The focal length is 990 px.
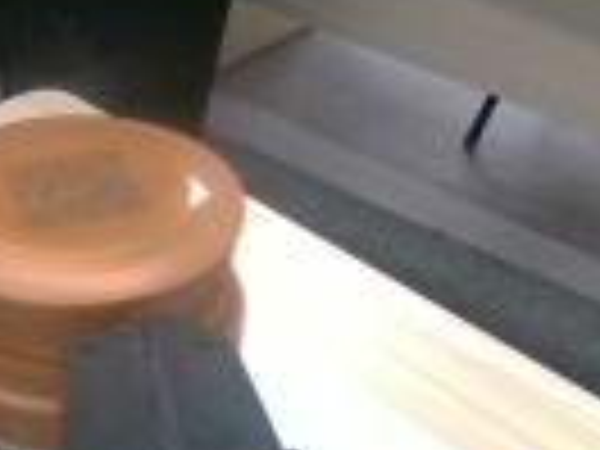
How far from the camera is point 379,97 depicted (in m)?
2.086

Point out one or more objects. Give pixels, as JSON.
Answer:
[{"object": "cap", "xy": [75, 220]}]

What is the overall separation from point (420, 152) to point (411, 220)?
20.7 centimetres

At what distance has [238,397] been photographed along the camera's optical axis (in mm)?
90

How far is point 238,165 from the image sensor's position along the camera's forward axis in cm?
184.0

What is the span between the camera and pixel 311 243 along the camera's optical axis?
0.549m

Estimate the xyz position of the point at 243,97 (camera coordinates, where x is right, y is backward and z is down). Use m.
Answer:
(-0.119, -2.028, -0.250)

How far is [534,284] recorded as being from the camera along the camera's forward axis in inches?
66.36

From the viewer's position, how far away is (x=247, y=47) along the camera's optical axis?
2.124 metres

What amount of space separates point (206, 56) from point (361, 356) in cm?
108.0

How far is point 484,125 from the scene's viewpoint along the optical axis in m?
2.043

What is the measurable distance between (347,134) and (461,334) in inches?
58.18

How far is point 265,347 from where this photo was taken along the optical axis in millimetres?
451

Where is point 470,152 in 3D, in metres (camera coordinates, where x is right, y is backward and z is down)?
(0.296, -1.970, -0.127)

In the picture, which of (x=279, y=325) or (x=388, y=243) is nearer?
(x=279, y=325)

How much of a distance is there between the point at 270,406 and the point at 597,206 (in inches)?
60.52
